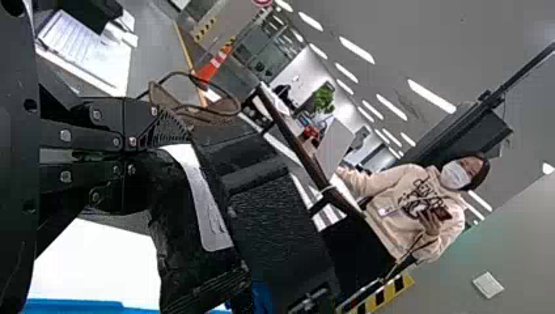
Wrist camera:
Operator: Report the depth value at the spot at pixel (508, 25). Measure in centimetres. Roughly is fine.
Robot: 234 cm.
Operator: If you stretched a string from the spot at pixel (478, 145) straight to the spot at pixel (187, 89), how long would it be? Measure in centimetres. Roughly is fine.
Robot: 374 cm.
Operator: From this vantage point, how far off is the spot at pixel (456, 141)? Measure in centimetres. Roughly is fine.
Robot: 170 cm.
Operator: How much distance lies between the spot at pixel (429, 16) and the spot at pixel (456, 141), point to point? Measure in centimetres. Roughly is fine.
Robot: 217 cm.
Operator: Checking: how far is the spot at pixel (187, 89) from my camera right now? Measure in centimetres. Roughly is fine.
Robot: 425 cm.
Operator: How far is the spot at pixel (410, 165) from me, looking through this camera? Measure in centimetres. Roughly is fine.
Robot: 170 cm.
